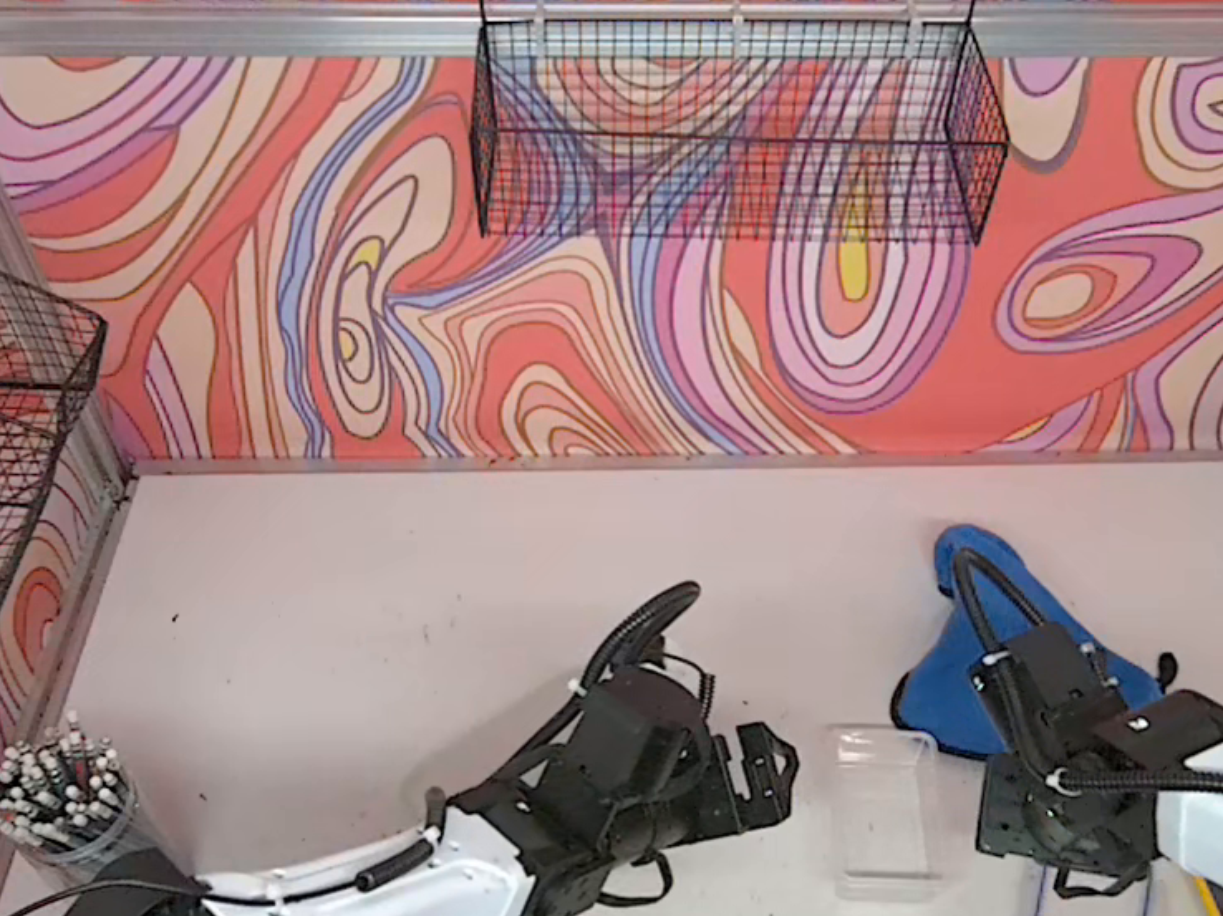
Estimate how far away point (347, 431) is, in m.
1.23
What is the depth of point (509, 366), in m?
1.18
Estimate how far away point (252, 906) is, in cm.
49.7
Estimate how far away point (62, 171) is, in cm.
100.7
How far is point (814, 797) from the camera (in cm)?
99.6
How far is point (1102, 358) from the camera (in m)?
1.17
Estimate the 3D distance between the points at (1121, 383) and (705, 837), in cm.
70.3
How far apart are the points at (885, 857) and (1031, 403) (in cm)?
51.1
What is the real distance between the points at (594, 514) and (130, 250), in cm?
49.3
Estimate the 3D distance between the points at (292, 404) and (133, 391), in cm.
15.1
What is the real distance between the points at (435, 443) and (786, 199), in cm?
43.5
